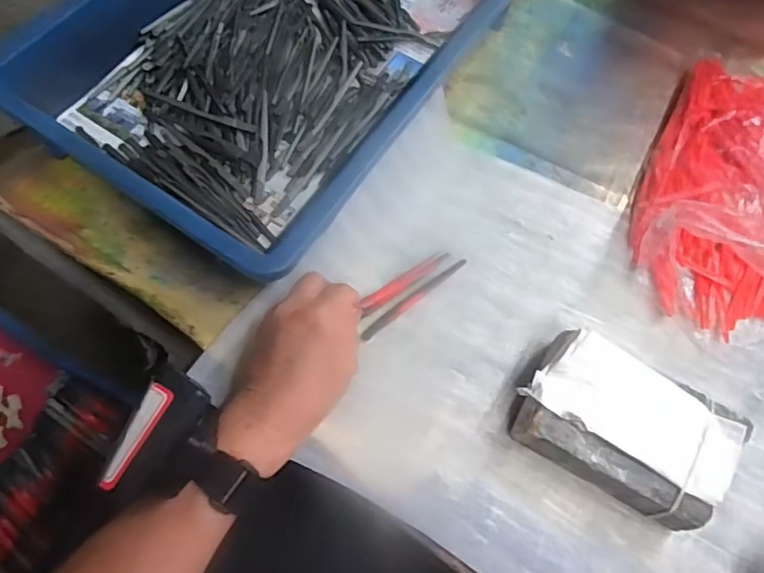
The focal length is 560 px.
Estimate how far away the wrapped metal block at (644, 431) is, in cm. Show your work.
Endpoints: (526, 370), (729, 488)
Actual size ≈ 15.3 cm
Size in pixels = √((729 − 526)² + (488 − 370)²) = 235 px
Distance from the camera = focal length × actual size ÷ size in pixels = 560 × 15.3 ÷ 235 = 36.5 cm
